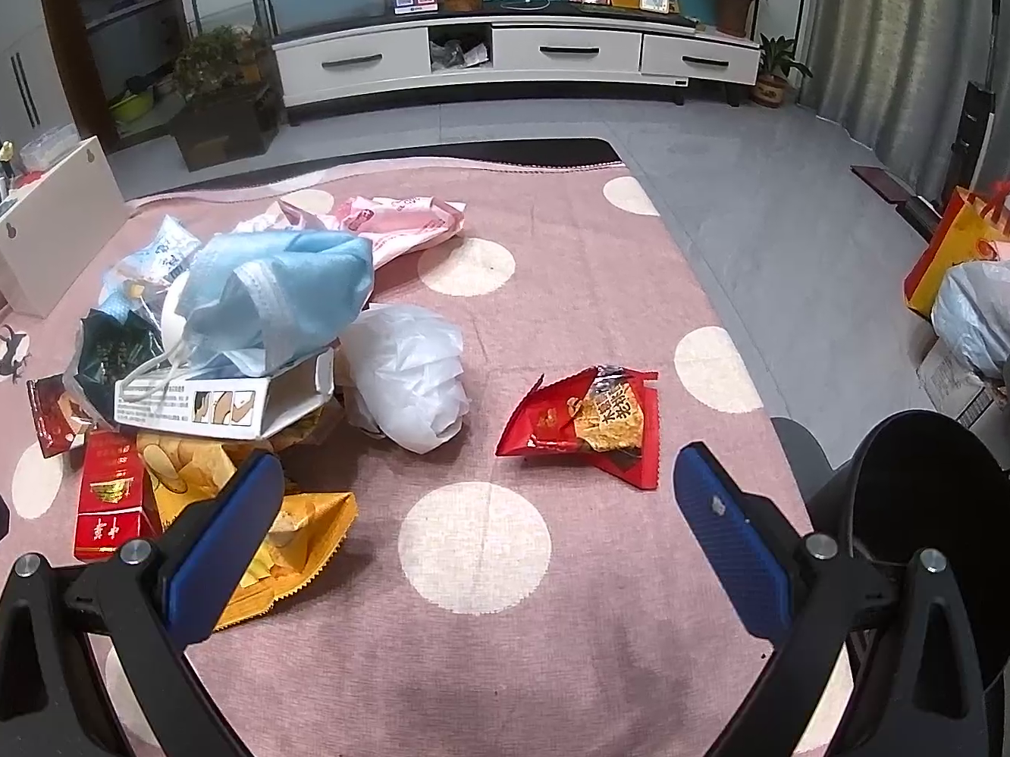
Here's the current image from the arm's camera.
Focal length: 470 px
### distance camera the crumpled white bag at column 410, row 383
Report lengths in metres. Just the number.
0.206

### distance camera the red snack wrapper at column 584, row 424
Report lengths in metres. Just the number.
0.219

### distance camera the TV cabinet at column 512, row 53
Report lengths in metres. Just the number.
1.597

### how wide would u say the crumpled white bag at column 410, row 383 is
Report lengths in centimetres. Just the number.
5.3

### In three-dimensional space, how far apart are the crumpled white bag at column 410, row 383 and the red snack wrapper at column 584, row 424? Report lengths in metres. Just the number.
0.086

